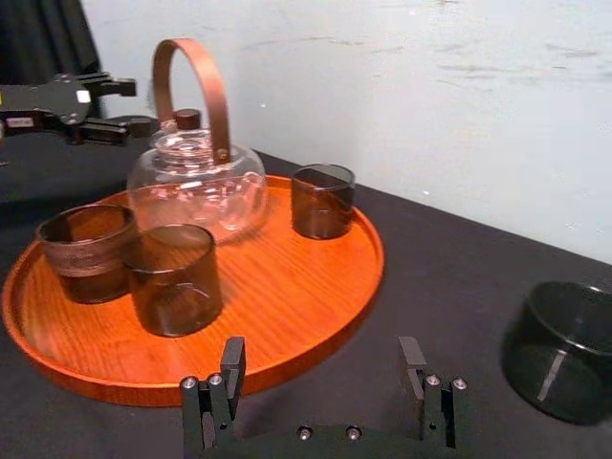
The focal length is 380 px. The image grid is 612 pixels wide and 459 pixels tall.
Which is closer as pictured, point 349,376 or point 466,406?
point 466,406

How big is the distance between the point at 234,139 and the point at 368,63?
31.7cm

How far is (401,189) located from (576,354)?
333mm

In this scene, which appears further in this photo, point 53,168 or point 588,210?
point 53,168

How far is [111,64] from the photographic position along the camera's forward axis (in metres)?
0.914

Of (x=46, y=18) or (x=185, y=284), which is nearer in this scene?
(x=185, y=284)

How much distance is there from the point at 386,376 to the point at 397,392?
0.014 metres

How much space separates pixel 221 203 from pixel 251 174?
0.045 m

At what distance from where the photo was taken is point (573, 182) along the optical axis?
0.377m

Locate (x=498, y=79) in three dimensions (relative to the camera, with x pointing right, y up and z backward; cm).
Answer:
(19.8, 16.1, -38.7)

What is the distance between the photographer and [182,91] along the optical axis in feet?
2.495

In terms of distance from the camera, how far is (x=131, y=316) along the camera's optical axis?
294mm

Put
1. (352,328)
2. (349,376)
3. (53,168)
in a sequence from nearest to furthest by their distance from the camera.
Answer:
(349,376)
(352,328)
(53,168)

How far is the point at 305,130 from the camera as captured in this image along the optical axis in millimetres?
584

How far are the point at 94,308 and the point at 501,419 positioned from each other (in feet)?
0.995

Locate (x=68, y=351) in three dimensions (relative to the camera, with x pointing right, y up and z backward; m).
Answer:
(-0.168, -0.081, -0.261)

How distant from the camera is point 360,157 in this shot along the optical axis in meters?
0.536

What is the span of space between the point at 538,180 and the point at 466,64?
0.479ft

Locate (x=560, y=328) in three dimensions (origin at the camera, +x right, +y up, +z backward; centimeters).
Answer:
(18.1, -6.7, -26.7)

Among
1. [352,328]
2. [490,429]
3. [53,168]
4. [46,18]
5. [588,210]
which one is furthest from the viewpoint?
[46,18]

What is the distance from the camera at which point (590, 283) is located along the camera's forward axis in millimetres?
343

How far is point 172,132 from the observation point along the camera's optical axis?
1.229 feet

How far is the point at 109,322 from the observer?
0.287 meters
